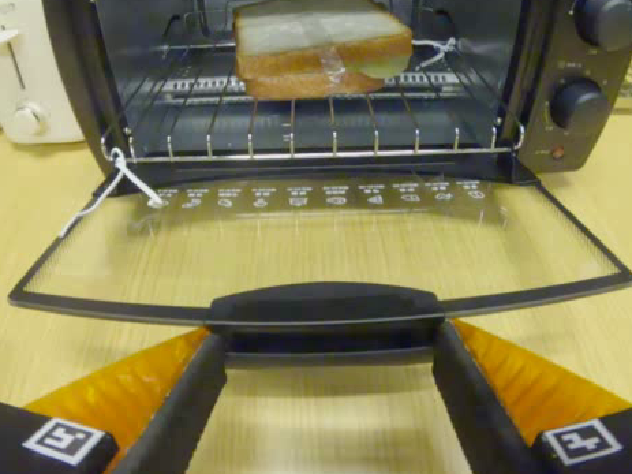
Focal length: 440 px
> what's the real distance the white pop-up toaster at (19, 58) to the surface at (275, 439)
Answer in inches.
Approx. 12.4 inches
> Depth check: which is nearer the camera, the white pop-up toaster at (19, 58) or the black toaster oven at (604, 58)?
The black toaster oven
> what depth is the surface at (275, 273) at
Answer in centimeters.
Approx. 22.1 centimeters
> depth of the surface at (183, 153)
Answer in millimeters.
Approx. 258 millimeters
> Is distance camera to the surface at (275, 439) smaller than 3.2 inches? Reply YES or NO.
NO
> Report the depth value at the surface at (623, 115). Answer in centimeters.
Approx. 32.7 centimeters
